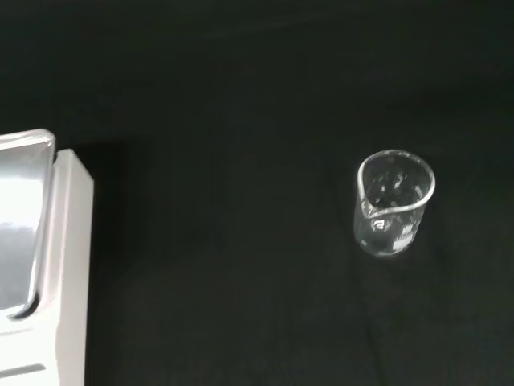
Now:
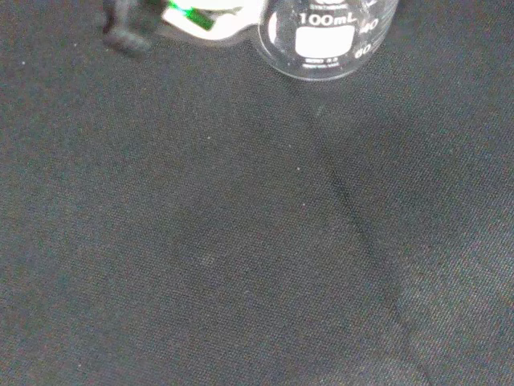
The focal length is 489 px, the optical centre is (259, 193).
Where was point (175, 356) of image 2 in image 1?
out of view
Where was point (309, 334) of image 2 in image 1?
out of view
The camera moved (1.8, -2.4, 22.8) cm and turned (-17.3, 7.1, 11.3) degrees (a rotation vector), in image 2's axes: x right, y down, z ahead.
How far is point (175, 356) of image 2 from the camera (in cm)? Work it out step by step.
Same point in image 1: out of view, so can't triangulate
Depth by eye ≈ 15.6 cm
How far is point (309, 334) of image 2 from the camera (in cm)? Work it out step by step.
Same point in image 1: out of view, so can't triangulate
Depth by eye ≈ 15.6 cm
